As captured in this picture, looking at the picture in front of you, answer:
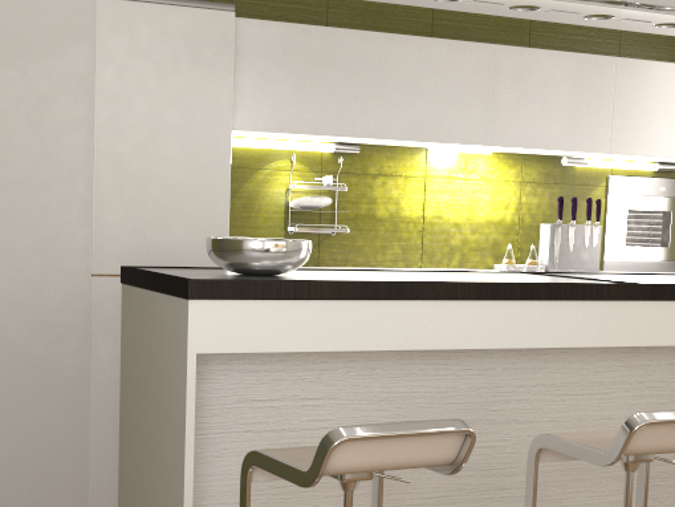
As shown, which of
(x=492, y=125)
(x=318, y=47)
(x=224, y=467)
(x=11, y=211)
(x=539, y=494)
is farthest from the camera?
(x=492, y=125)

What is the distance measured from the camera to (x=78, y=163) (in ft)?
14.0

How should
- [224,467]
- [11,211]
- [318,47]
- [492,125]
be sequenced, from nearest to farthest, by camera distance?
[224,467], [11,211], [318,47], [492,125]

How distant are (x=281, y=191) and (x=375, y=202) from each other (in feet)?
1.51

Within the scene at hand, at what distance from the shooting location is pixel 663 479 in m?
4.03

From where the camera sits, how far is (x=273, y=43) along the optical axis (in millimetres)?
4711

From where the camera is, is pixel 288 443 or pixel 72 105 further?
pixel 72 105

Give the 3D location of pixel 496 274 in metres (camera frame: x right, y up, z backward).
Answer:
(0.55, -0.07, -4.09)

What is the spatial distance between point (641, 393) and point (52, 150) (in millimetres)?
2218

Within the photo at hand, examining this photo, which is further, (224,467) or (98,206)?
(98,206)

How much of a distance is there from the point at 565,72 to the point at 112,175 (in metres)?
2.15

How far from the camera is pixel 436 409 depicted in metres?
3.63

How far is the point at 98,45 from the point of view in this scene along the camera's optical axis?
14.0ft

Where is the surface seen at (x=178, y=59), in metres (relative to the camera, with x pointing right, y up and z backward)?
(-0.59, 0.72, -4.41)

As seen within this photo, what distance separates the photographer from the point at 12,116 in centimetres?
415

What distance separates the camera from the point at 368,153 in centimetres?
529

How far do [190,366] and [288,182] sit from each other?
7.10ft

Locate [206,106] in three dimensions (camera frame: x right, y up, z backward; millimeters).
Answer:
(-495, 548, -4462)

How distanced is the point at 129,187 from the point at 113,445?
3.16ft

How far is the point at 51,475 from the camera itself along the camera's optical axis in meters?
4.25

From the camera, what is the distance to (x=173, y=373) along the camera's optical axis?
3157mm

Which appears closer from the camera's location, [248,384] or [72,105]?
[248,384]

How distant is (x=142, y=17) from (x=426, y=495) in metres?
2.02
